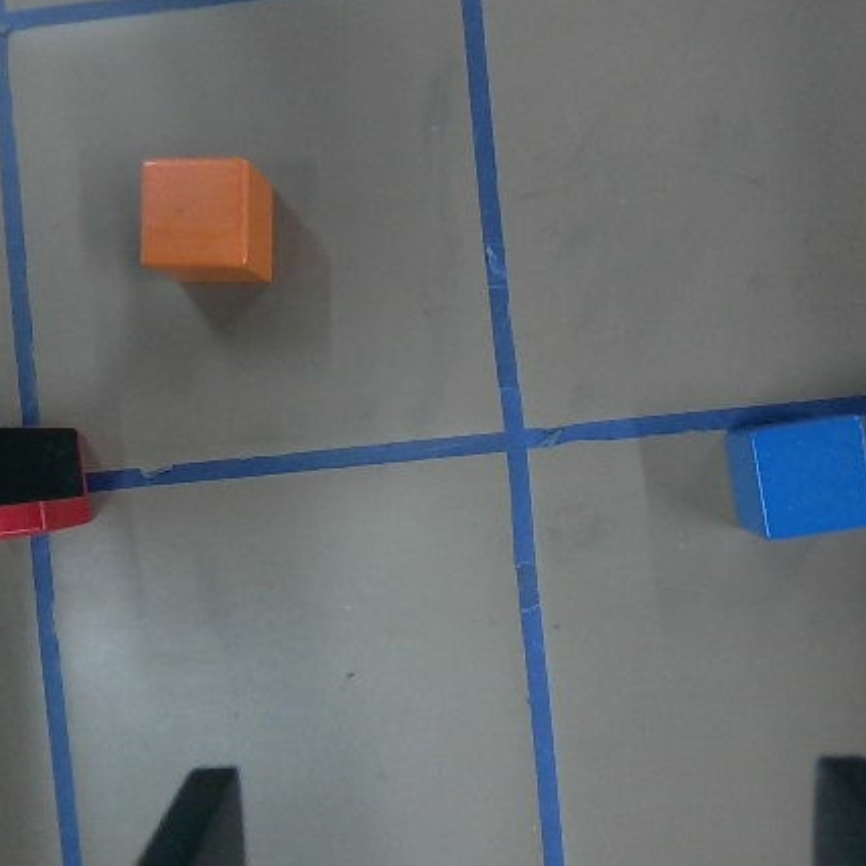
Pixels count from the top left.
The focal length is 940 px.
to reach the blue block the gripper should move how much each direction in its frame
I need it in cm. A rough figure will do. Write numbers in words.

Right fourteen centimetres, then up two centimetres, then forward twenty-six centimetres.

